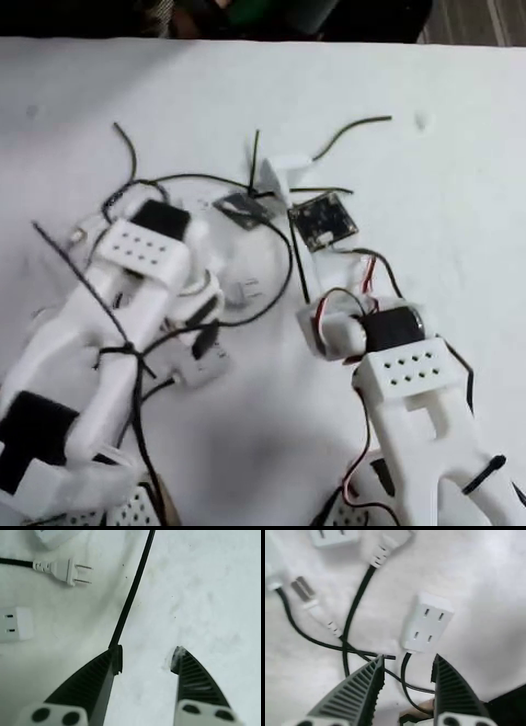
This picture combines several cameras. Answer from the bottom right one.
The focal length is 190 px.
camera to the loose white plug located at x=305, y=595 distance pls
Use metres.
Estimated at 0.138 metres.

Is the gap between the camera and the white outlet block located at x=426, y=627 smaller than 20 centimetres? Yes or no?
yes

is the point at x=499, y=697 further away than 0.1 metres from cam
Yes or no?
yes

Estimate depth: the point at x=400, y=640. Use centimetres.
Around 16.9 centimetres.

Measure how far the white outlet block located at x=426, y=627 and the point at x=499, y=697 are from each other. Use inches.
Estimated: 5.6 inches.

